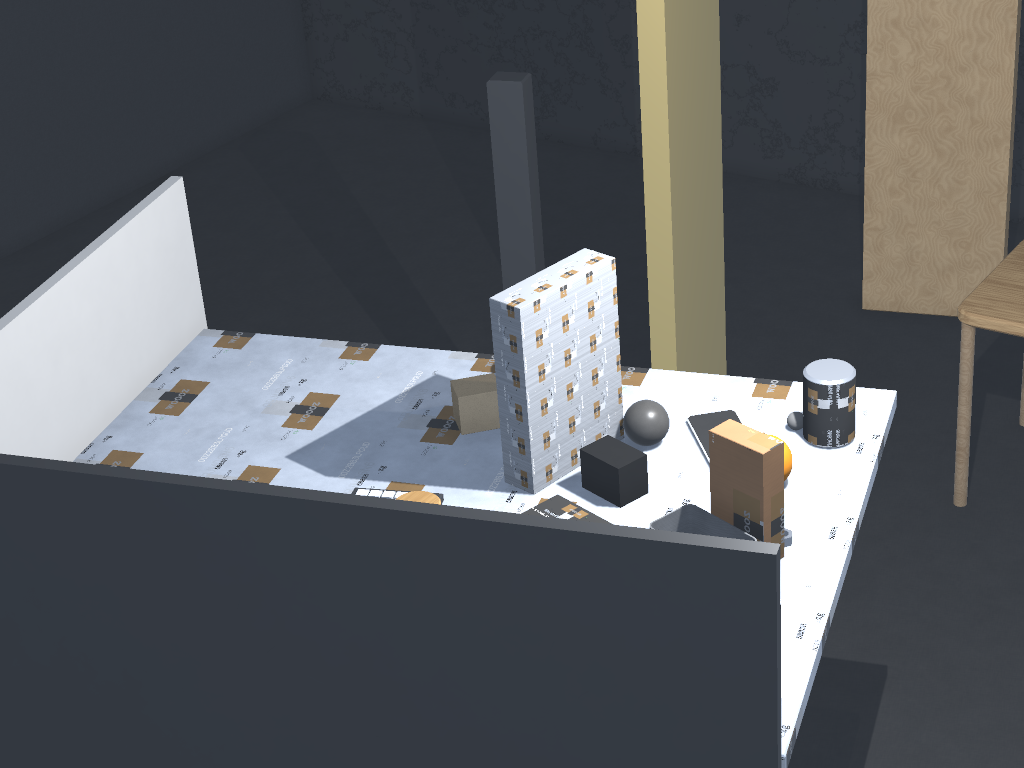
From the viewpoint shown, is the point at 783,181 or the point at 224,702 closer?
the point at 224,702

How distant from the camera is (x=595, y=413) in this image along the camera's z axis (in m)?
2.719

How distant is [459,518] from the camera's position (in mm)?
2013

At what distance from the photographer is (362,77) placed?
6.412m

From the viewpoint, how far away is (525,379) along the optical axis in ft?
8.468

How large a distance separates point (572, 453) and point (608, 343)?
0.537 feet

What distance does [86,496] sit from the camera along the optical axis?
2166mm

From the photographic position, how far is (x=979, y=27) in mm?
4447

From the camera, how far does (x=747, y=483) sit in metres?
2.427

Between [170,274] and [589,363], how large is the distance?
786 millimetres

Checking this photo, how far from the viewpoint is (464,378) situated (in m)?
2.850

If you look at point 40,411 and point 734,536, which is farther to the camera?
point 40,411

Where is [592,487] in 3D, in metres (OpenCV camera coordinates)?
(0.112, 0.144, 2.657)

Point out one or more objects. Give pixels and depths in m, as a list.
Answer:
- box [475, 403]: 2.810 m
- block [614, 471]: 2.602 m

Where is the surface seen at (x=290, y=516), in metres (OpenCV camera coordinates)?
(-0.241, 0.144, 2.085)

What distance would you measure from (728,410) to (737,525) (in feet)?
1.240

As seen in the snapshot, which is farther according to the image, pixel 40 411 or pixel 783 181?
pixel 783 181

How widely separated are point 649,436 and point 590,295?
0.236 metres
